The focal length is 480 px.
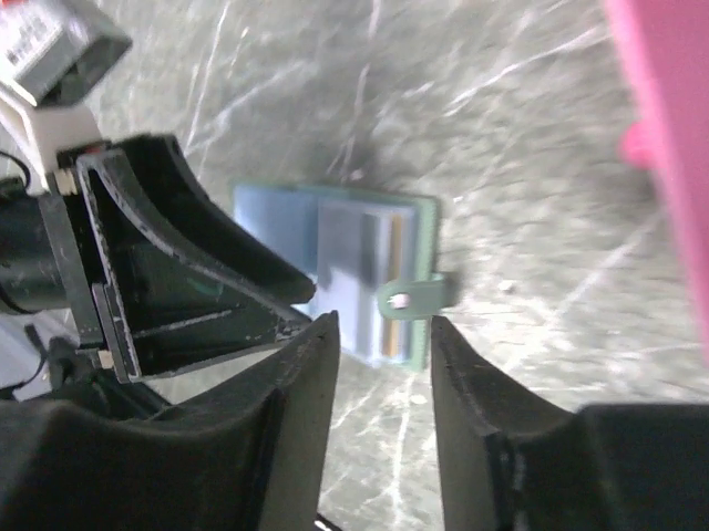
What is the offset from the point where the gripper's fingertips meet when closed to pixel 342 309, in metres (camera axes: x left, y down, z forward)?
(0.015, 0.009, 0.152)

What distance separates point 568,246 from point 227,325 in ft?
0.562

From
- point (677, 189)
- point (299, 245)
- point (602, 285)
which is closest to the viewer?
point (677, 189)

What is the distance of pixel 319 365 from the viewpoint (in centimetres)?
11.7

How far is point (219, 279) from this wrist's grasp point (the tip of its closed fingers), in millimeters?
106

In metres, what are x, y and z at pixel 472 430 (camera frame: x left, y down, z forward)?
(-0.016, 0.022, 0.063)

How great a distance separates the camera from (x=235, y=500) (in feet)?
0.205

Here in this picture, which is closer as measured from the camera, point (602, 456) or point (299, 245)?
point (602, 456)

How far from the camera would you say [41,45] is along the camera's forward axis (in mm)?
193

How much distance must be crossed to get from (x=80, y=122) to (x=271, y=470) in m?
0.206

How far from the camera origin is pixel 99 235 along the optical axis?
0.204 m

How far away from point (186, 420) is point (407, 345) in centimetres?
22.5

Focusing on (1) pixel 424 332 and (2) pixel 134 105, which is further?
(2) pixel 134 105

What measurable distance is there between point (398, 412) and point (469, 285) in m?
0.100

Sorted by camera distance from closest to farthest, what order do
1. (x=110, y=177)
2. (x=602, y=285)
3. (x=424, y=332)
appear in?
1. (x=110, y=177)
2. (x=602, y=285)
3. (x=424, y=332)

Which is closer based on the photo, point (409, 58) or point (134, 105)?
point (409, 58)

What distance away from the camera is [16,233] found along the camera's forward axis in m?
0.224

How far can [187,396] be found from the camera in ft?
1.451

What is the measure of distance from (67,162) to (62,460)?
0.209m

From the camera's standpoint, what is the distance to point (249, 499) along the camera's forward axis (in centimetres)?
6.7

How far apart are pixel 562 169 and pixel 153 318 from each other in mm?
204

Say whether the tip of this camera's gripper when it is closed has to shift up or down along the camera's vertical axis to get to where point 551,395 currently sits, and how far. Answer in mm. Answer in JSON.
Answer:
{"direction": "down", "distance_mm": 51}

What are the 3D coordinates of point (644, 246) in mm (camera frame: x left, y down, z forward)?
(-132, -9, 207)

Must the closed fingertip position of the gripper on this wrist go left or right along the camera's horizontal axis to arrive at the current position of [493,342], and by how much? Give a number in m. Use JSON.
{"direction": "right", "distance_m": 0.068}

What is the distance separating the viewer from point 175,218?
0.268m

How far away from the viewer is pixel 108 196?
0.676 ft

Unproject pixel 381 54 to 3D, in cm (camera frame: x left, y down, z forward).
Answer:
(-1.6, -11.8, 26.8)
